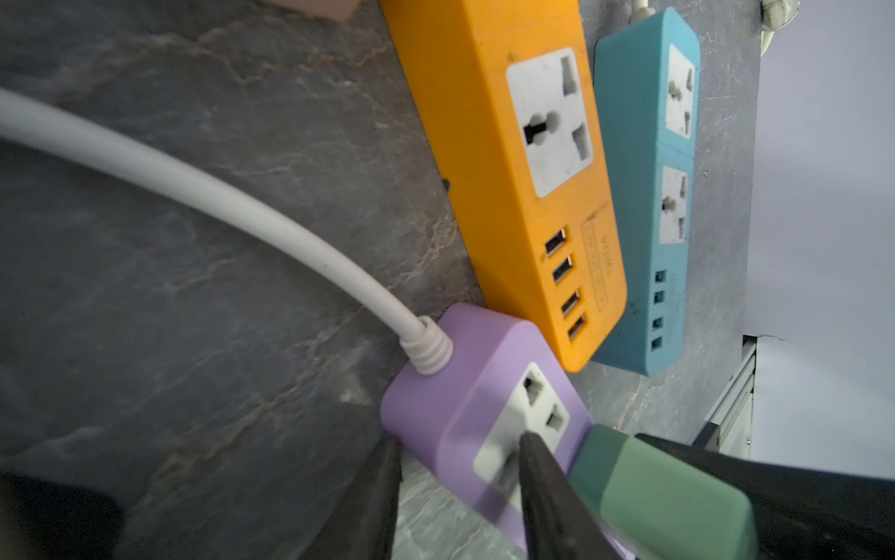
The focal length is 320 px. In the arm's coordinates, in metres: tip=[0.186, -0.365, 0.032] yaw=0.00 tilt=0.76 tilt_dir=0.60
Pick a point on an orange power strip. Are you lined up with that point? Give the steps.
Orange power strip: at (492, 59)
Spot straight below the gripper: (450, 457)
Offset right in the image ~ 0.003 m
Offset up in the image ~ 0.101 m
Image right, in the arm's axes = (cos(yaw), sin(yaw)) = (cos(0.00), sin(0.00)) = (1.000, 0.000)
Image up, in the arm's axes = (-sin(yaw), cos(yaw)) = (0.000, 1.000)
Move = offset right * image right + offset up * image up = 0.003 * (1.000, 0.000) + 0.101 * (0.000, 1.000) = (0.003, 0.101) m
Goal = tip + move = (0.186, -0.365) + (0.003, 0.101) = (0.189, -0.264) m
Distance to move = sqrt(0.003**2 + 0.101**2) = 0.101 m
Lined up (within 0.02 m)? 0.101 >= 0.02, so no
